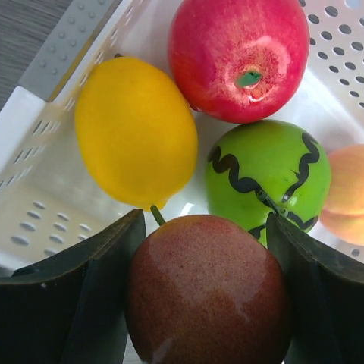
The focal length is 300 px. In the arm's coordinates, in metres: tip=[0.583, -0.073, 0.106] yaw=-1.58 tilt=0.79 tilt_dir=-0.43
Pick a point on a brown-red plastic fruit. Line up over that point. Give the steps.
Brown-red plastic fruit: pixel (209, 291)
Spot straight below the gripper: (204, 217)
Offset right in the picture ≈ -0.022 m
Offset up in the picture ≈ -0.005 m
Picture right, in the arm's axes = (cos(yaw), sin(yaw)) = (cos(-1.58), sin(-1.58)) = (-0.009, -1.000)
Picture up, in the arm's axes = (-sin(yaw), cos(yaw)) = (1.000, -0.009)
Move = offset right × picture right + offset up × picture up = -0.022 × (-0.009, -1.000) + (-0.005) × (1.000, -0.009) = (-0.005, 0.022) m
Target = tip + move = (0.583, -0.073) + (-0.005, 0.022) = (0.578, -0.051) m
Distance to move = √((-0.005)² + 0.022²) = 0.023 m
Lined up to begin with (within 0.02 m)? 0.023 ≥ 0.02, so no
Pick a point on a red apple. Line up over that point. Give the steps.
Red apple: pixel (239, 53)
Spot straight below the gripper: (204, 217)
Offset right in the picture ≈ 0.017 m
Offset up in the picture ≈ 0.079 m
Picture right, in the arm's axes = (cos(yaw), sin(yaw)) = (cos(-1.58), sin(-1.58)) = (-0.009, -1.000)
Picture up, in the arm's axes = (-sin(yaw), cos(yaw)) = (1.000, -0.009)
Move = offset right × picture right + offset up × picture up = 0.017 × (-0.009, -1.000) + 0.079 × (1.000, -0.009) = (0.079, -0.018) m
Target = tip + move = (0.583, -0.073) + (0.079, -0.018) = (0.662, -0.091) m
Distance to move = √(0.079² + (-0.018)²) = 0.081 m
Lined up to begin with (within 0.02 m)? 0.081 ≥ 0.02, so no
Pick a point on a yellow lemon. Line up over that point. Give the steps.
Yellow lemon: pixel (134, 129)
Spot straight below the gripper: (204, 217)
Offset right in the picture ≈ -0.030 m
Offset up in the picture ≈ 0.043 m
Picture right, in the arm's axes = (cos(yaw), sin(yaw)) = (cos(-1.58), sin(-1.58)) = (-0.009, -1.000)
Picture up, in the arm's axes = (-sin(yaw), cos(yaw)) = (1.000, -0.009)
Move = offset right × picture right + offset up × picture up = -0.030 × (-0.009, -1.000) + 0.043 × (1.000, -0.009) = (0.043, 0.030) m
Target = tip + move = (0.583, -0.073) + (0.043, 0.030) = (0.626, -0.043) m
Distance to move = √(0.043² + 0.030²) = 0.052 m
Lined up to begin with (within 0.02 m)? 0.052 ≥ 0.02, so no
